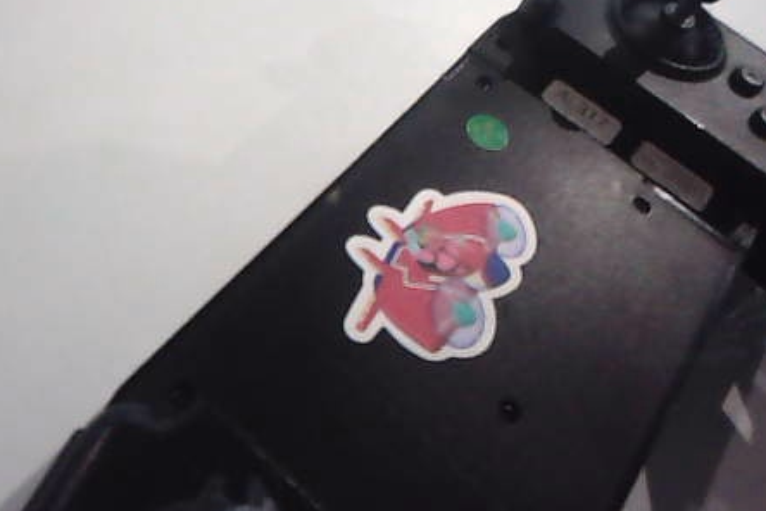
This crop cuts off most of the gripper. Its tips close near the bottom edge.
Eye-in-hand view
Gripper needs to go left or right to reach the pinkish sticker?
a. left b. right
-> b.
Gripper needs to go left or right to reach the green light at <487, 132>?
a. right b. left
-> a.
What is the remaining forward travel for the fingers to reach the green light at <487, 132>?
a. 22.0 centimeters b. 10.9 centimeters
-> b.
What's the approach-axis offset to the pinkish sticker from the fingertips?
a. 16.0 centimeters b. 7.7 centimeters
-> b.
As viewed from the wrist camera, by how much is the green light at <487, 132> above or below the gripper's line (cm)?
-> up by 0.1 centimeters
